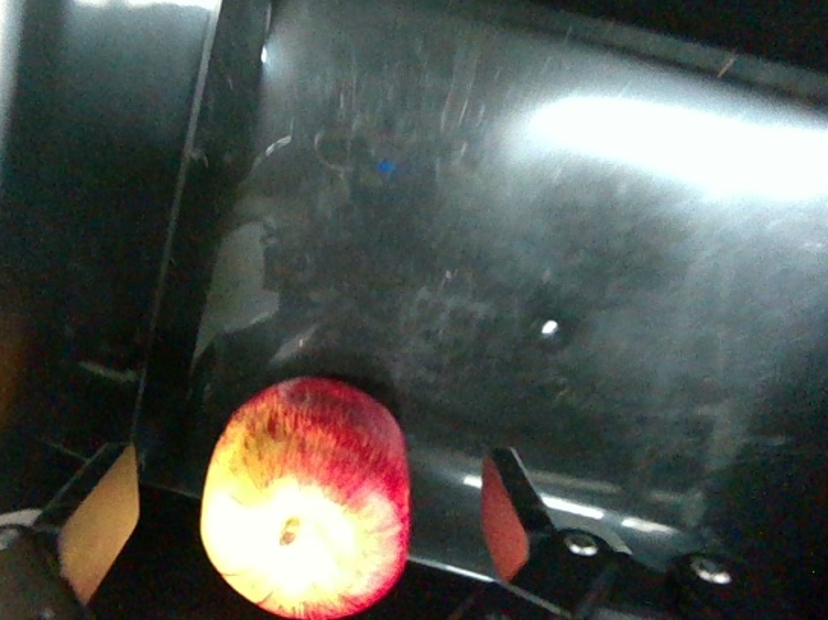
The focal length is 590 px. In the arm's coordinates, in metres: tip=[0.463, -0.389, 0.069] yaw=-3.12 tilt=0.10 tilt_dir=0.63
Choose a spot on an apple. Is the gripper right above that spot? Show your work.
Apple: at (306, 490)
Where the gripper would land: (315, 463)
Offset right in the picture ~ -0.003 m
Offset up in the picture ~ -0.007 m
Picture right, in the arm's axes = (cos(yaw), sin(yaw)) = (cos(-3.12), sin(-3.12)) = (-1.000, -0.022)
Picture up, in the arm's axes = (-sin(yaw), cos(yaw)) = (0.022, -1.000)
Move = offset right * picture right + offset up * picture up = -0.003 * (-1.000, -0.022) + (-0.007) * (0.022, -1.000) = (0.003, 0.007) m
New position = tip + move = (0.463, -0.389) + (0.003, 0.007) = (0.466, -0.382) m
Length of the move = sqrt(0.003**2 + 0.007**2) = 0.008 m
Lined up (within 0.02 m)? 0.008 < 0.02, so yes
